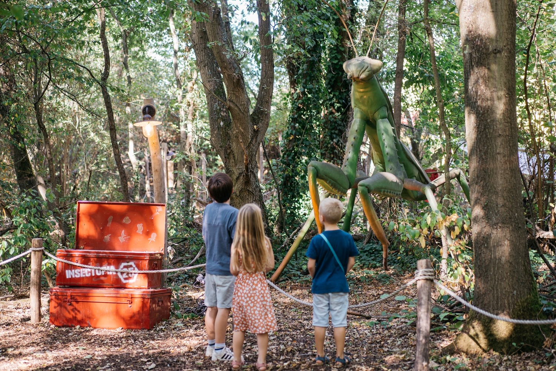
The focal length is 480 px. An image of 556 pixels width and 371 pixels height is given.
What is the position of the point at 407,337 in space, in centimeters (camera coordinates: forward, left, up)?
(473, -129, -151)

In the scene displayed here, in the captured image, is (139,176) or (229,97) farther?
(139,176)

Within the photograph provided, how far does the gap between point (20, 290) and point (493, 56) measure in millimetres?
8083

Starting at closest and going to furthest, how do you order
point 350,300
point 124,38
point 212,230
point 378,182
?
point 212,230
point 378,182
point 350,300
point 124,38

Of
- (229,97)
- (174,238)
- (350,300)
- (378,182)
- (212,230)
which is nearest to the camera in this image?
(212,230)

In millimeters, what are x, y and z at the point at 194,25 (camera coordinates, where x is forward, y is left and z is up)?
(8641, 1512, 2906)

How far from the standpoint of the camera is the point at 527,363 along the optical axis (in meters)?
3.65

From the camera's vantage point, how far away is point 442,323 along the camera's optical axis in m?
4.84

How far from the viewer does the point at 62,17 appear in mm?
8672

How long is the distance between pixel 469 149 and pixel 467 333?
5.08 ft

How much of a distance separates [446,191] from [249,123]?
3.87 meters

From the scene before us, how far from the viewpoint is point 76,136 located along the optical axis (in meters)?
17.8

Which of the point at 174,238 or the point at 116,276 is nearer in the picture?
the point at 116,276

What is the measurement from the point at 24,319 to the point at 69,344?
5.07 feet

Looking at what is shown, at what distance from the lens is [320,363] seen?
400 centimetres

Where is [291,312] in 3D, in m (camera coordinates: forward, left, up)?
(6.29, -0.18, -1.67)

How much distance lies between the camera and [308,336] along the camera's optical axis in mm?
5070

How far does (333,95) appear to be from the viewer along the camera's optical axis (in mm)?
11172

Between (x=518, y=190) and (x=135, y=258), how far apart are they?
4140 mm

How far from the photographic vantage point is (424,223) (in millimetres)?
4742

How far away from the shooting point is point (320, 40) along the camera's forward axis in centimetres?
1048

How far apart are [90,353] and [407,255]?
6528 mm

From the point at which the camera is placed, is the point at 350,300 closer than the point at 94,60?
Yes
